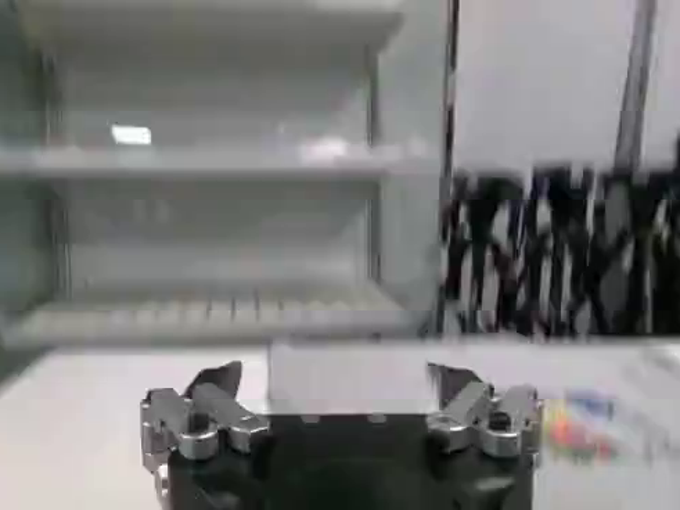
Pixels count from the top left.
As far as I can tell, the point at <331, 319> is 104.5 cm from the camera.
In the depth comparison of the point at <159, 334> and the point at <31, 464>, the closer one is the point at <31, 464>.
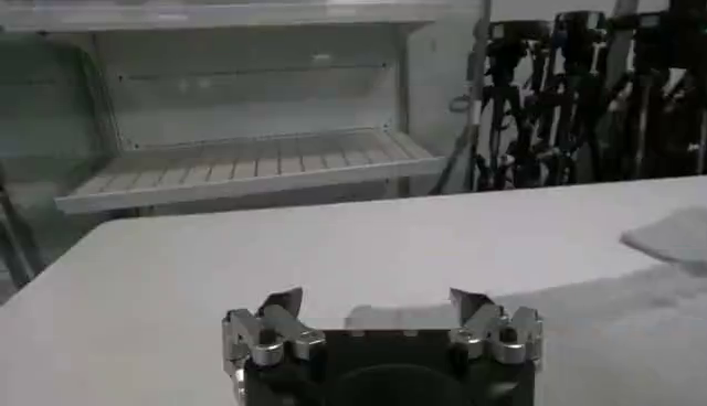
As far as I can tell, the point at <388, 218> is 51.3 cm from the camera.
In the depth comparison of the point at <284, 43> and the point at <22, 38>, the closer one is the point at <22, 38>.
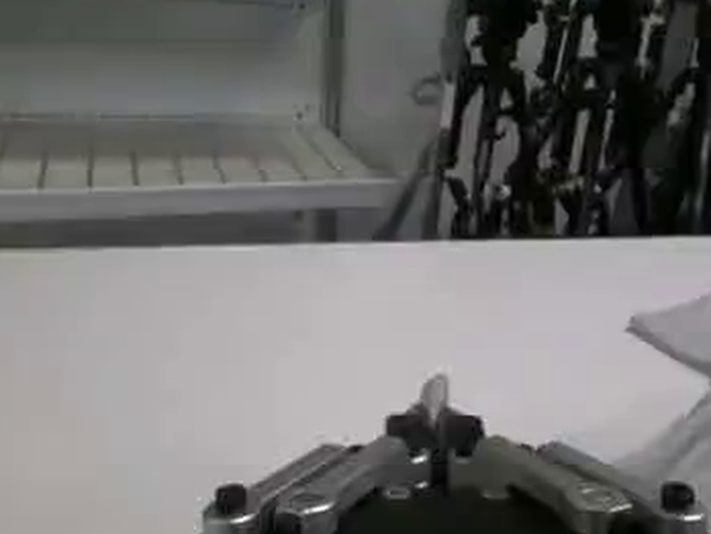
As far as I can tell, the point at <705, 127> is 134.1 cm from the camera.
In the depth comparison of the point at <278, 156> and the point at <438, 117>, the closer one is the point at <438, 117>.
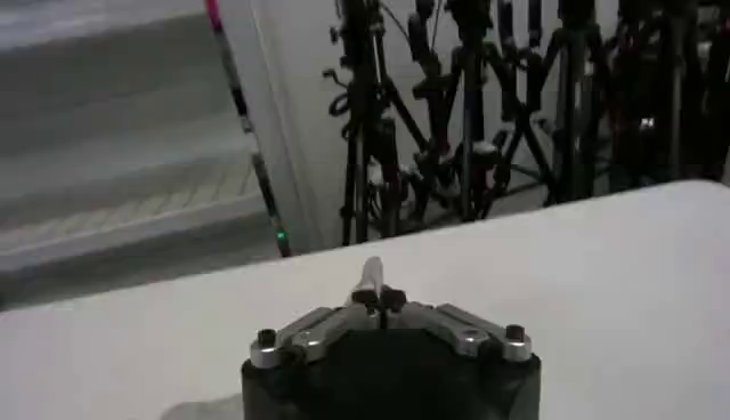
As far as I can tell, the point at <61, 187> is 104.0 cm from the camera.
In the depth comparison of the point at <553, 114> and the point at <228, 63>, the closer one is the point at <228, 63>.
